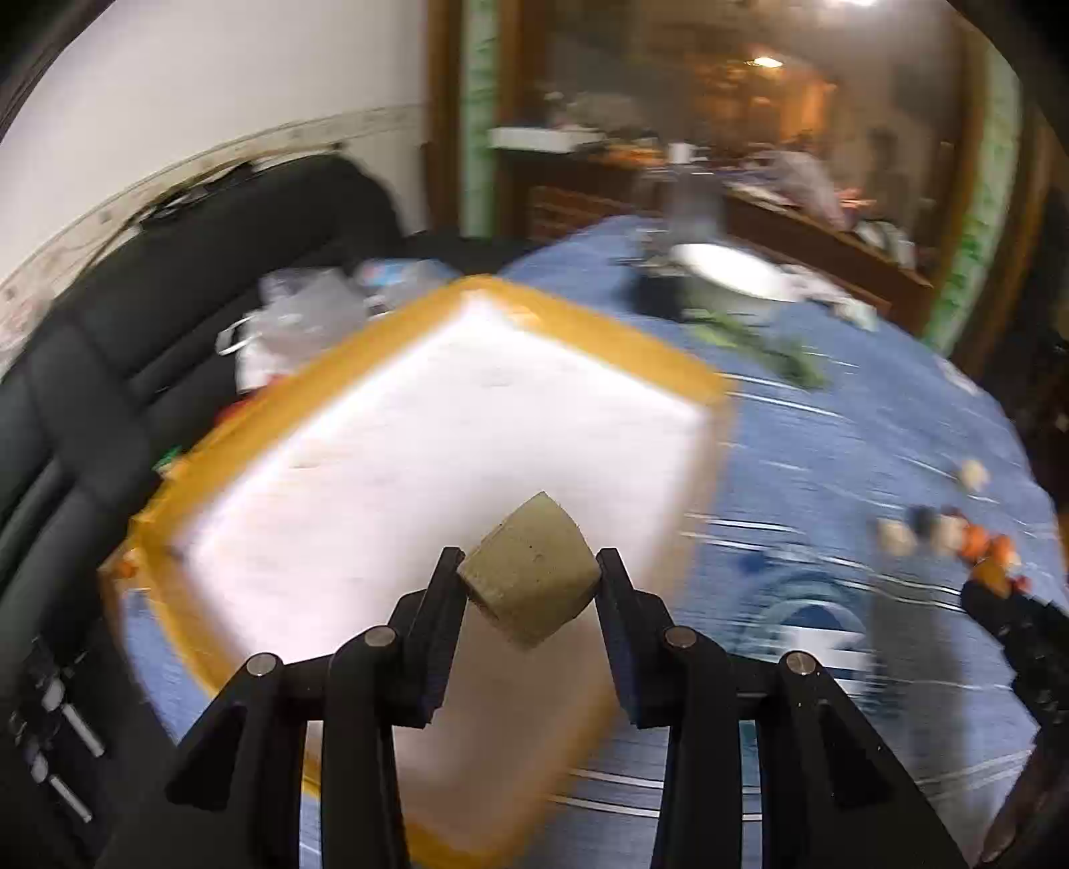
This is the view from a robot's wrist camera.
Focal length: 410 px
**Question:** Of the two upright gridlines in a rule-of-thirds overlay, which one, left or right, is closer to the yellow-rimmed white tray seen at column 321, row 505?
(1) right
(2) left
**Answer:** (2) left

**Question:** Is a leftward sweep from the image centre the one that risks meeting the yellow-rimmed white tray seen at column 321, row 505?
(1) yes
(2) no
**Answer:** (1) yes

